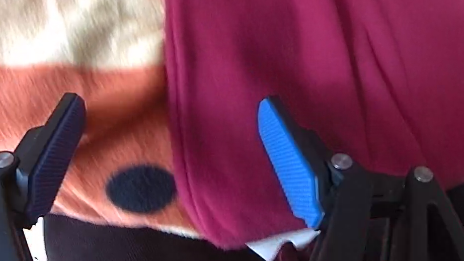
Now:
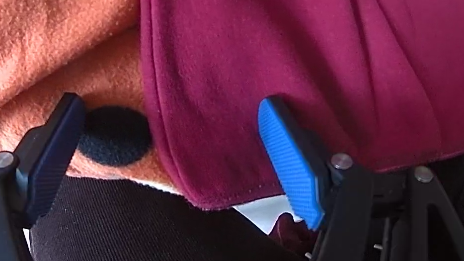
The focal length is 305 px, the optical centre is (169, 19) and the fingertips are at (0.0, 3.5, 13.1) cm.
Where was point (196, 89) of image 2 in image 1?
[216, 152]
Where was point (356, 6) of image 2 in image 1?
[356, 67]
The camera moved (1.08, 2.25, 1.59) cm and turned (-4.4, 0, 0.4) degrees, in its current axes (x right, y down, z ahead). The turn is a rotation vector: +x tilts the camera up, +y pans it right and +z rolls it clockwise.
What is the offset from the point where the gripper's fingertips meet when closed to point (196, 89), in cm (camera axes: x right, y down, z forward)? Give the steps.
In image 1: (216, 152)
Lens distortion: too large to triangulate
Depth by eye ≈ 11.5 cm
Right of the camera = (x - centre x) * depth / focal length = (196 - 169) * 11.5 / 305 = 1.0 cm
Down from the camera = (y - centre y) * depth / focal length = (89 - 19) * 11.5 / 305 = 2.6 cm
From the fingertips = (right, down, depth) - fingertips = (1.0, 2.6, 11.5) - (0.0, 3.5, 13.1) = (1.0, -0.9, -1.6) cm
Between the fingers? maybe
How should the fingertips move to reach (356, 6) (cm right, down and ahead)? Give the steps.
In image 1: (356, 67)
Lens distortion: too large to triangulate
Depth by eye ≈ 14.7 cm
Right of the camera ≈ 10.4 cm
Down from the camera ≈ -0.8 cm
From the fingertips = (right, down, depth) - fingertips = (10.4, -0.8, 14.7) - (0.0, 3.5, 13.1) = (10.4, -4.3, 1.6) cm
Between the fingers? no
